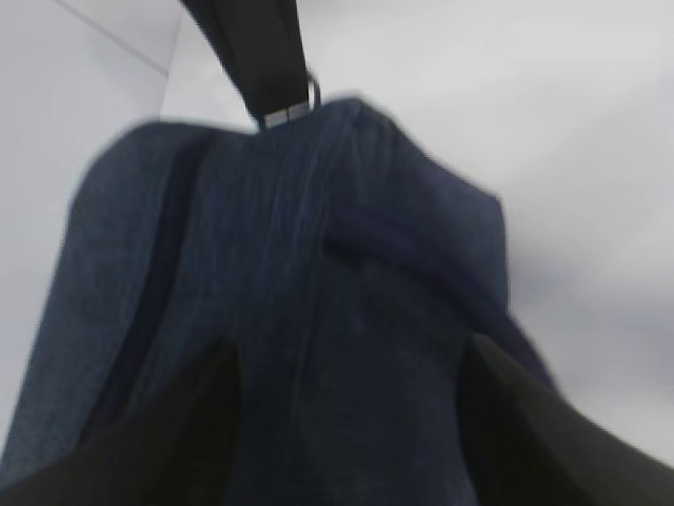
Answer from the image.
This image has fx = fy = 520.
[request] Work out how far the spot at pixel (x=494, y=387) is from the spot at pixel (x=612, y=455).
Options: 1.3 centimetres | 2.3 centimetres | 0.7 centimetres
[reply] 2.3 centimetres
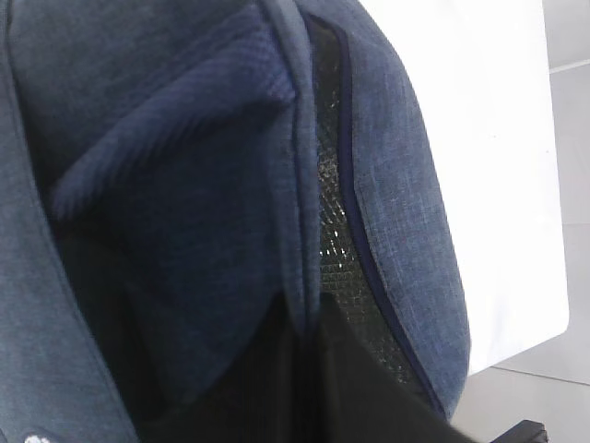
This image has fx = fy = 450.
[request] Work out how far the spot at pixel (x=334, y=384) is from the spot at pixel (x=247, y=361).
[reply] 1.7 centimetres
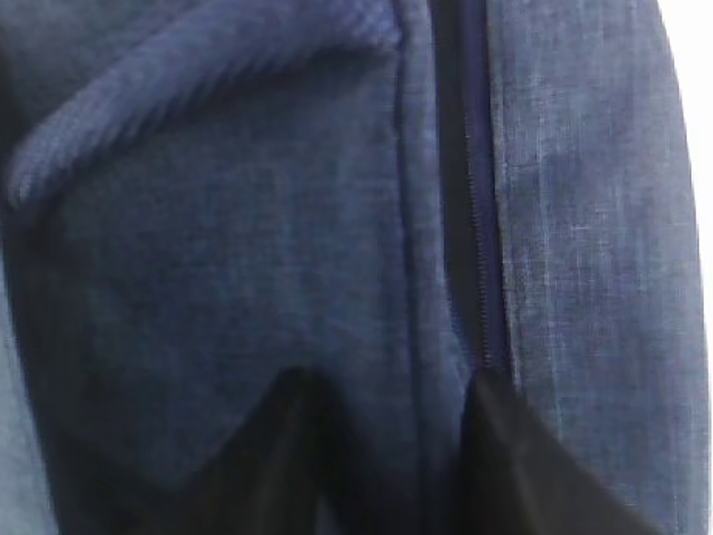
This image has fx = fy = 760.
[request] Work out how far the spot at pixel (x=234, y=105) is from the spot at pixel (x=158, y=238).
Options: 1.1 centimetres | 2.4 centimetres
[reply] 2.4 centimetres
